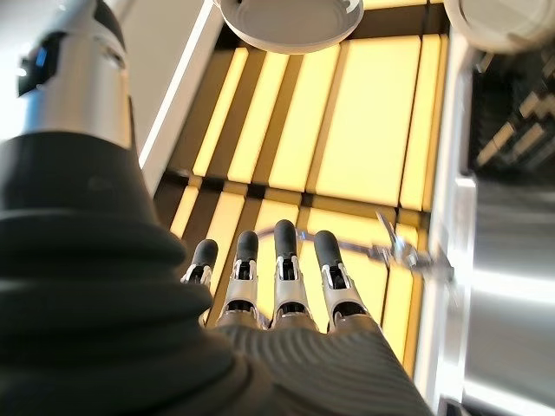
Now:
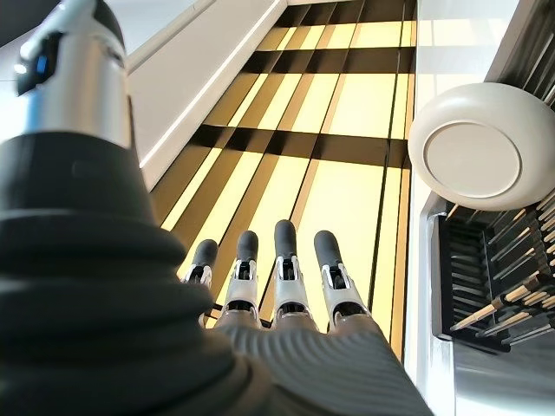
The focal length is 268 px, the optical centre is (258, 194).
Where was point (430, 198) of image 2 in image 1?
[466, 54]
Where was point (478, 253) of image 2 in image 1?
[507, 97]
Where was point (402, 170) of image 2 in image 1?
[440, 36]
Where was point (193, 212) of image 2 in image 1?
[231, 118]
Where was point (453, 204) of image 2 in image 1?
[487, 55]
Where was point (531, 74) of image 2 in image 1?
out of view
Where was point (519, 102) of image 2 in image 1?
out of view
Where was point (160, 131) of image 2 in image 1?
[186, 38]
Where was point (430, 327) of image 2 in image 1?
[455, 167]
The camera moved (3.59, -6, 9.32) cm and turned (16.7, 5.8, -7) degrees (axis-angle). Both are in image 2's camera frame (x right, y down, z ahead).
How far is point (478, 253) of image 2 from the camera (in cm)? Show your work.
Same point in image 1: (507, 97)
Lens distortion: too large to triangulate
Depth by eye: about 42.3 cm
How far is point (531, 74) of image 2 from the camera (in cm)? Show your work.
Same point in image 1: out of view, so can't triangulate
Depth by eye: about 29.4 cm
